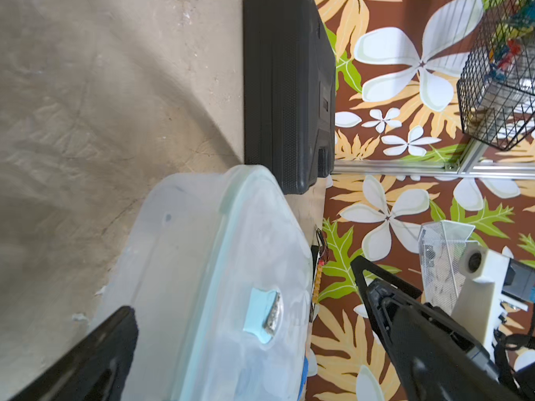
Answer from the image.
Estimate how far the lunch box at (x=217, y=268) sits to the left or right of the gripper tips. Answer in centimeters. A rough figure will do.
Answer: Left 2 cm.
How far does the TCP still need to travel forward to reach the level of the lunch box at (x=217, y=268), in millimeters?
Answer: 15 mm.
